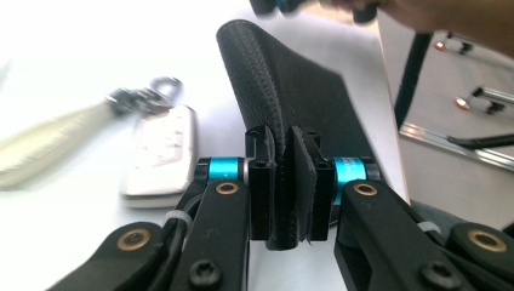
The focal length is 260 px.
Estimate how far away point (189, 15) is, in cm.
26.8
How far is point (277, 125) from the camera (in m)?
0.107
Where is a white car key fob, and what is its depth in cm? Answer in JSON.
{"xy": [155, 181], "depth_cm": 13.8}
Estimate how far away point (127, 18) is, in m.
0.247
